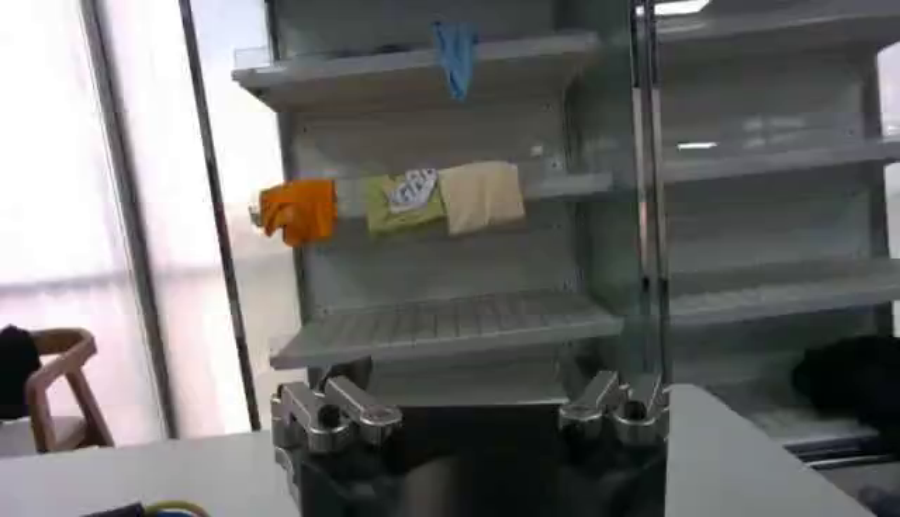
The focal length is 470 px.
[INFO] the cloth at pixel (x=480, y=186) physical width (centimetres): 18
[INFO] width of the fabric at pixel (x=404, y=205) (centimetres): 18
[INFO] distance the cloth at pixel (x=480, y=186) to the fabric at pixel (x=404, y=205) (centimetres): 19
